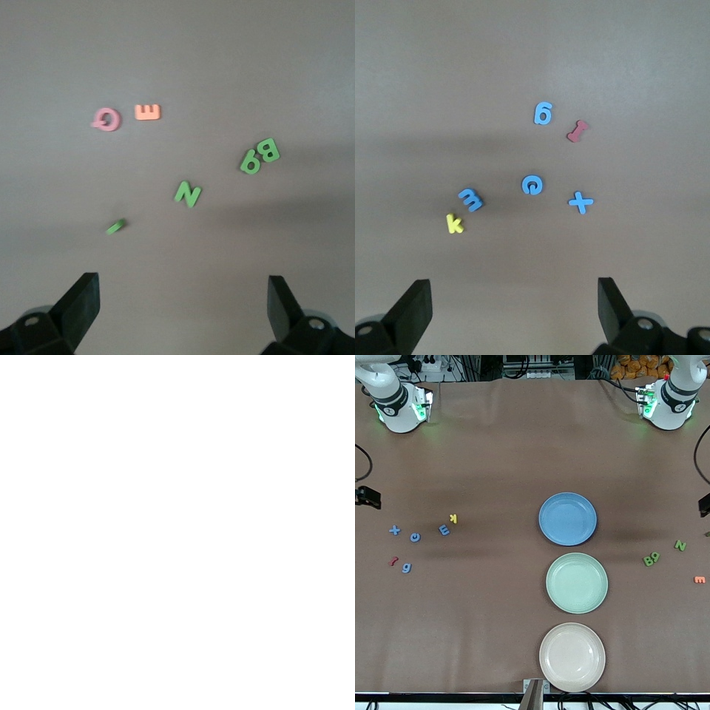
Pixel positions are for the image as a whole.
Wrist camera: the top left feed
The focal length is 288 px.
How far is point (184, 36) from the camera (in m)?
0.385
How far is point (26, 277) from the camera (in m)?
0.449
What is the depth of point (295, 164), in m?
0.409
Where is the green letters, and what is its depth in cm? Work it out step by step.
Location: (189, 194)
Edges: (177, 189), (197, 198)
Span in pixels = sqrt((197 - 177)^2 + (198 - 189)^2) = 22 px
Real span ≈ 3.2 cm
Depth = focal length * real span / span in pixels = 288 * 3.2 / 22 = 41.9 cm
